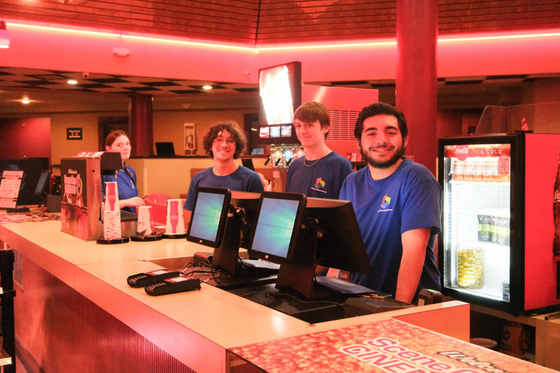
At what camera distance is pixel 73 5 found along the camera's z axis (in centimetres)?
797

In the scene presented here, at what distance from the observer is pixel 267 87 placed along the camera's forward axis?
5.29m

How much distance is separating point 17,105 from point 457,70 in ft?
42.2

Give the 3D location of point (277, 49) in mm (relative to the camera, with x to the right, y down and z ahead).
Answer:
(-47, -2464, 9672)

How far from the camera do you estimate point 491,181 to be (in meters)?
3.98

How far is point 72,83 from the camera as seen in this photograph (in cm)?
1035

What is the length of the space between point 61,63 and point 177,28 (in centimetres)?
193

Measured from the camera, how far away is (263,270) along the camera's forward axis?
2.39 metres

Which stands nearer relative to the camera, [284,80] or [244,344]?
[244,344]

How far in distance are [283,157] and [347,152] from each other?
62 cm

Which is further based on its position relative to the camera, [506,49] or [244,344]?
[506,49]

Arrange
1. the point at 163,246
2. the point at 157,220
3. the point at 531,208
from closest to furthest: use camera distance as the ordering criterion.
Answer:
1. the point at 163,246
2. the point at 531,208
3. the point at 157,220

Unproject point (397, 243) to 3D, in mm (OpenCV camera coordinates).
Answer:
(521, 255, 2389)

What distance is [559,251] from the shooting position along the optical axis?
12.7 feet

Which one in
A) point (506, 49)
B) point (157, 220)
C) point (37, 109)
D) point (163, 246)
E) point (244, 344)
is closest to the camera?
point (244, 344)

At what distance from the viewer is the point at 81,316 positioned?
10.3ft

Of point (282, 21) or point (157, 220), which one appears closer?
point (157, 220)

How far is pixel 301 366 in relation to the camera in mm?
1232

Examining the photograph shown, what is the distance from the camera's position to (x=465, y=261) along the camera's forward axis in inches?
168

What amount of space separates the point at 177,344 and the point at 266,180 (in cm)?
407

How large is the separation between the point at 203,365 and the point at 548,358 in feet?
9.56

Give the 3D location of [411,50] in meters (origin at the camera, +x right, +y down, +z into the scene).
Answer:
(1.33, -1.37, 5.44)

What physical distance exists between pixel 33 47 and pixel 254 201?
7.31 meters
